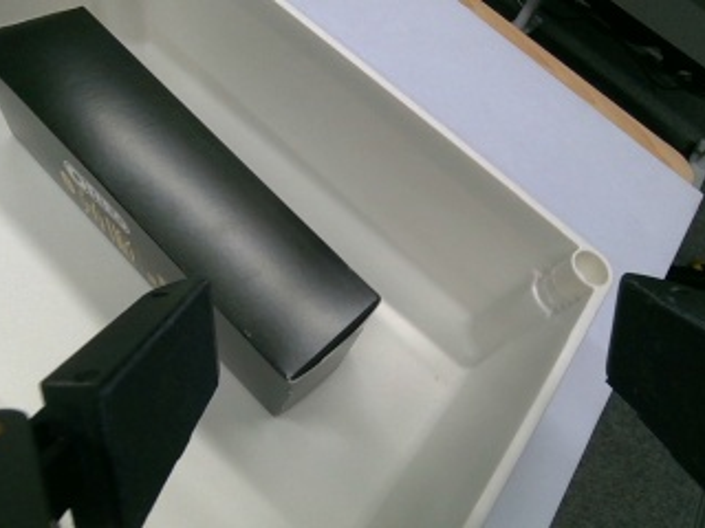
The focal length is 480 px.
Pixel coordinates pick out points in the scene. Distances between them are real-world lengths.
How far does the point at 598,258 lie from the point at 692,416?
0.127 metres

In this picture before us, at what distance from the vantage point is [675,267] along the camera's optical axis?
126.4 cm

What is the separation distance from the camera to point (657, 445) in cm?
105.8

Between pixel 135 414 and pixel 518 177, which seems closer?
pixel 135 414

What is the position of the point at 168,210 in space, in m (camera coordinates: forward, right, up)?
(0.175, -0.066, 0.019)

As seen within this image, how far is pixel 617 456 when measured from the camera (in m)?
1.019

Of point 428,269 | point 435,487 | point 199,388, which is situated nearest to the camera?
point 199,388

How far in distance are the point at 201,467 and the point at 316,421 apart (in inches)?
1.91

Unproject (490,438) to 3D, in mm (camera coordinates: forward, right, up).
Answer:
(156, 45, -58)

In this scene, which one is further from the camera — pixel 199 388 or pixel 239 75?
pixel 239 75

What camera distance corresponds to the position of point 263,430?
201mm

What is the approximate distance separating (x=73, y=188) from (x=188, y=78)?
10.6 cm

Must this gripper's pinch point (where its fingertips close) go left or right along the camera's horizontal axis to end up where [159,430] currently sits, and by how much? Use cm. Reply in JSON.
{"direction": "left", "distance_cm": 4.3}

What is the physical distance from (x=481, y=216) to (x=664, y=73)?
2198 mm

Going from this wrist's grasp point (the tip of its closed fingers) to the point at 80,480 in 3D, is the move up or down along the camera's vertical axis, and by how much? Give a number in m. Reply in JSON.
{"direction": "down", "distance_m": 0.022}

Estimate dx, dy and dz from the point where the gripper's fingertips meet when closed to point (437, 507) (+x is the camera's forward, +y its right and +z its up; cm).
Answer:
(3.7, 1.3, -7.0)

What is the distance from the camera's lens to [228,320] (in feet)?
0.532

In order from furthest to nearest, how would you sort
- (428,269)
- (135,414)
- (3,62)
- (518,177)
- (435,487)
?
(518,177) > (428,269) > (3,62) > (435,487) > (135,414)

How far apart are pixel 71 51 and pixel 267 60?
0.083 meters

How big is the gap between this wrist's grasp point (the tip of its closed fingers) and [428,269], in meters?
0.140

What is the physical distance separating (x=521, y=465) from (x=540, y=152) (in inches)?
8.58

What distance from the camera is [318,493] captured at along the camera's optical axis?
0.638ft

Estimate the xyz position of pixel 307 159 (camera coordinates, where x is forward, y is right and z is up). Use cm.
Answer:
(25.9, -2.4, 5.6)

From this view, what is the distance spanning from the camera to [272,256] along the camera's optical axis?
176 mm

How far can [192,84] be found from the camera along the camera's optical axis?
0.909ft

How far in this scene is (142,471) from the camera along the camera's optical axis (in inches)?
2.75

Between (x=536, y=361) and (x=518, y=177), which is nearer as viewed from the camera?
(x=536, y=361)
